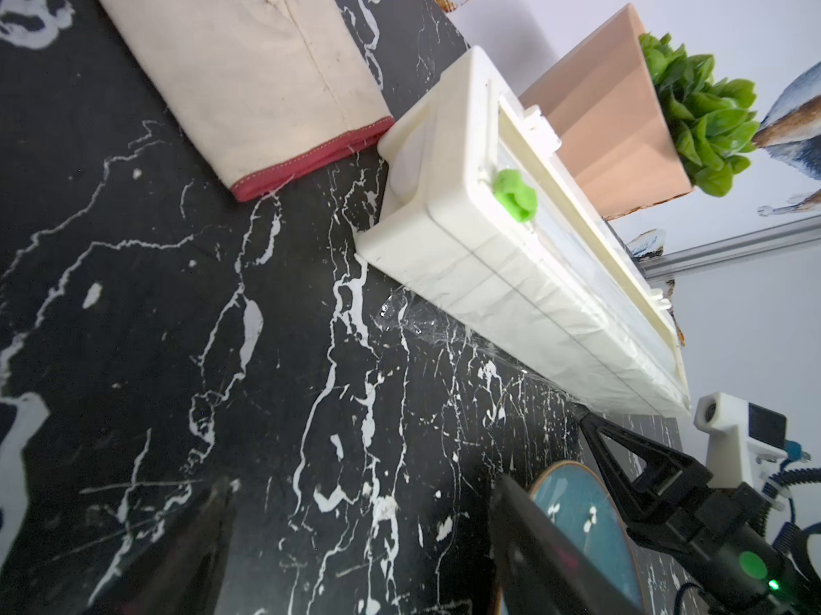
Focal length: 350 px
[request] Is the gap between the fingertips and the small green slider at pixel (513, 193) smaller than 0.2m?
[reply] Yes.
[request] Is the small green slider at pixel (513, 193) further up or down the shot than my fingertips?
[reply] Up.
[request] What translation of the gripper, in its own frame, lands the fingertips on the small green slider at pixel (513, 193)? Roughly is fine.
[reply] Right: 6cm, up: 6cm and forward: 8cm.
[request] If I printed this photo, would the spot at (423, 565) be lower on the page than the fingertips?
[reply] Yes.
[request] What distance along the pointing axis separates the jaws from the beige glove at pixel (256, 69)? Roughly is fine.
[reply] 13cm.
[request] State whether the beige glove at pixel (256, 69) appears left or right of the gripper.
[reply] Left.
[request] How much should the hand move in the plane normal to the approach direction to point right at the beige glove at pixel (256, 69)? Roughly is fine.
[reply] Left: 5cm and up: 11cm.
